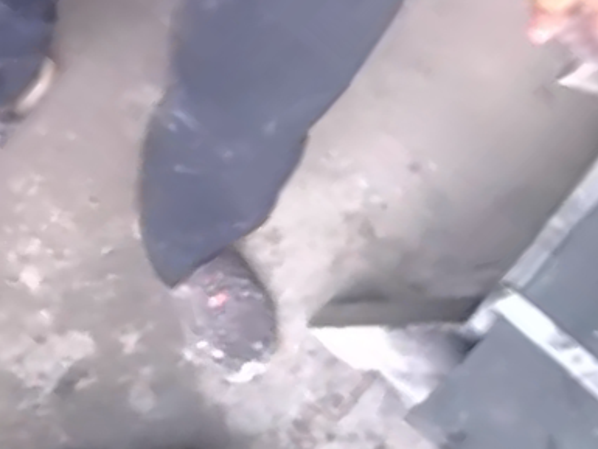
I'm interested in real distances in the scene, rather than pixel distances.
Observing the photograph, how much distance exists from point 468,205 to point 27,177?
0.588 meters

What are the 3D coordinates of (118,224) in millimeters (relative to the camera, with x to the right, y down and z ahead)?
(-244, 0, 1266)

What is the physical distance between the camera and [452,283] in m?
1.272

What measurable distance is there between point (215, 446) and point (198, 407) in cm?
5.3

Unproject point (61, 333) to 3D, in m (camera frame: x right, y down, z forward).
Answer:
(-0.304, 0.140, 1.190)

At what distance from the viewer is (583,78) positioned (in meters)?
0.750

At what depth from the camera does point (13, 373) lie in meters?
1.157

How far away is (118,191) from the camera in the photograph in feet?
4.205

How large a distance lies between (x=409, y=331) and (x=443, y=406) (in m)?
0.142

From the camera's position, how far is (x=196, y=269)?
1170 millimetres

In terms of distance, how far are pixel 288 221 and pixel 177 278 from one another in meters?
0.214

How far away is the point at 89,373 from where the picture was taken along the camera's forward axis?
3.859 feet

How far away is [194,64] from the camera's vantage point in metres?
0.711

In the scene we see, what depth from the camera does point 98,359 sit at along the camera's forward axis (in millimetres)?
1187

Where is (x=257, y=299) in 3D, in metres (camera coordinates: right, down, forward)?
(-0.056, 0.094, 1.207)

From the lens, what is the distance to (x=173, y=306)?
1249mm
